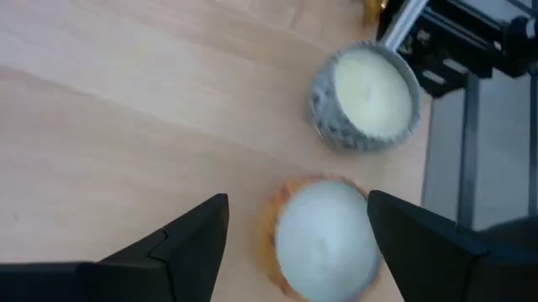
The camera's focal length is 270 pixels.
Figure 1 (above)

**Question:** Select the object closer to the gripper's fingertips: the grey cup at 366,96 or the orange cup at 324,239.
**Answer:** The orange cup.

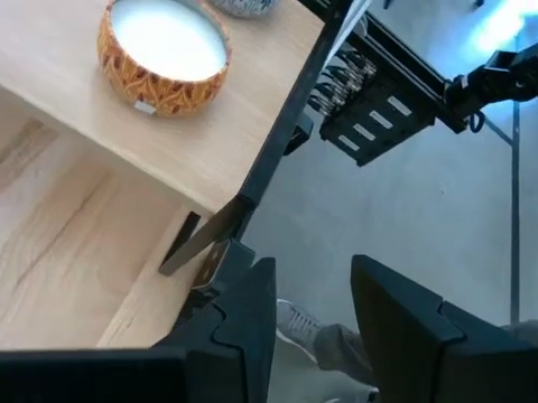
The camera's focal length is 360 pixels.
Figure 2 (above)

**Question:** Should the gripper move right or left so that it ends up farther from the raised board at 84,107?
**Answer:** Right.

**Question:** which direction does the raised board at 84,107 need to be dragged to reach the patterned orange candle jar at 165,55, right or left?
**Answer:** Right.

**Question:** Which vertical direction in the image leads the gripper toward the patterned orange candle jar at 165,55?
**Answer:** Up.

